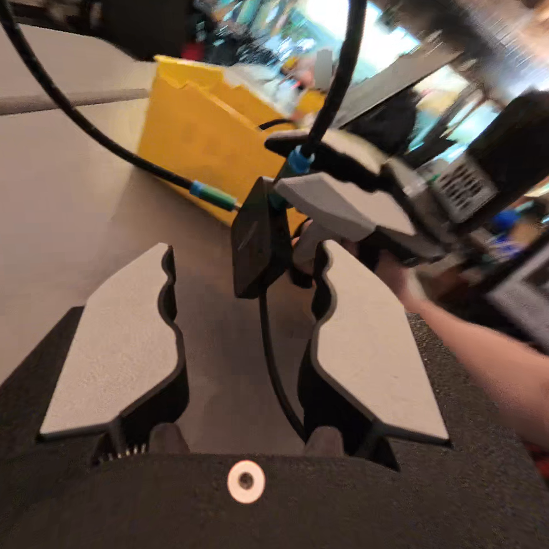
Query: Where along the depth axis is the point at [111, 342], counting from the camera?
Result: 7.6 cm
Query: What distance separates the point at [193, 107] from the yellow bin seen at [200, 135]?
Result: 2.4 cm
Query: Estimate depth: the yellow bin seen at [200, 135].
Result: 28.5 cm
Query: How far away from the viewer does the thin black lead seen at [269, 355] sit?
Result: 19.0 cm
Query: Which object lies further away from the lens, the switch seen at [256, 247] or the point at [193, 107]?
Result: the point at [193, 107]
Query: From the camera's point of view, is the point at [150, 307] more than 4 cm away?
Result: yes
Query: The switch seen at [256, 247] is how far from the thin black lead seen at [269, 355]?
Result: 7.2 cm
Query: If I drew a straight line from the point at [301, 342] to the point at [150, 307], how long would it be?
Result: 20.0 cm
